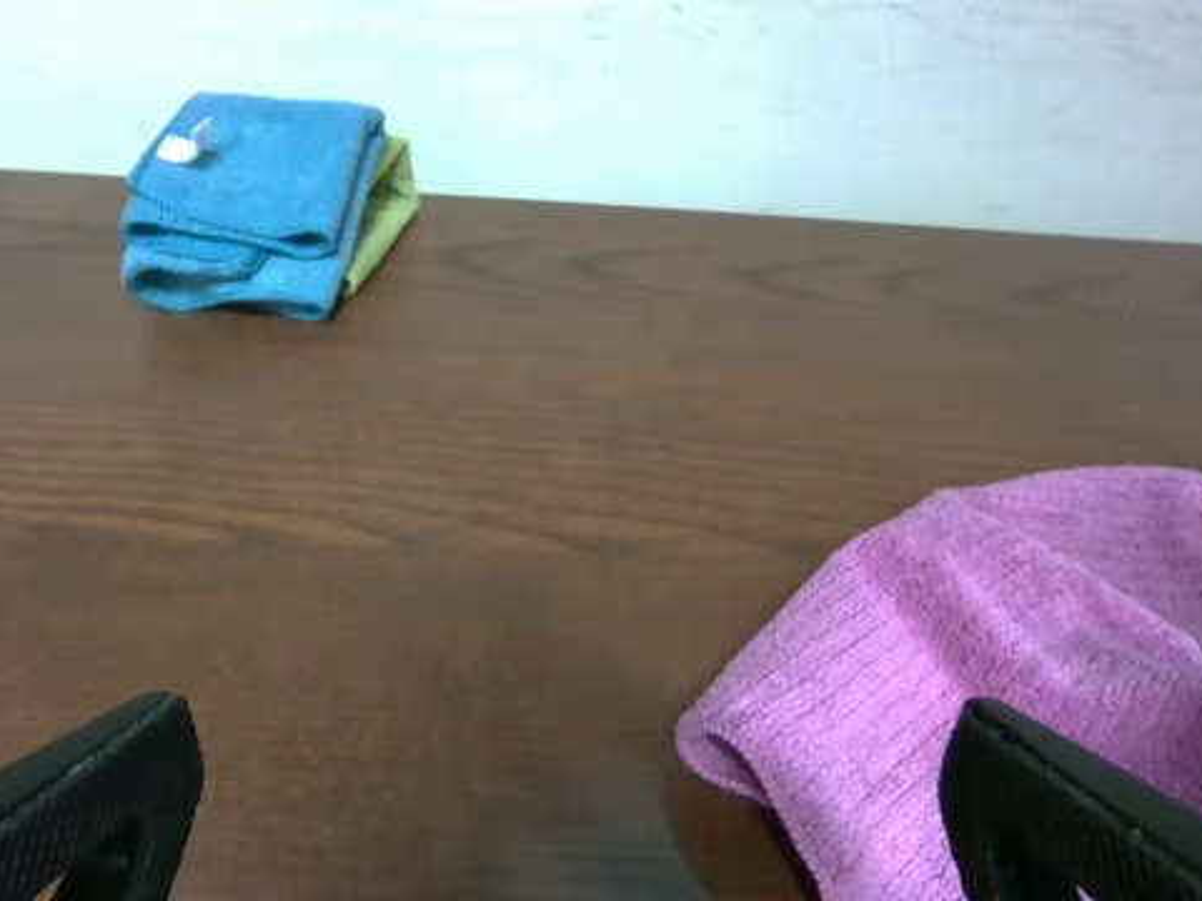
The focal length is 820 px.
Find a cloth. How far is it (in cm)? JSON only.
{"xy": [244, 216], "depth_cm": 43.4}
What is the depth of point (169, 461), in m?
0.355
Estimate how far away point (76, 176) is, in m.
0.586
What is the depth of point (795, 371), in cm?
44.9
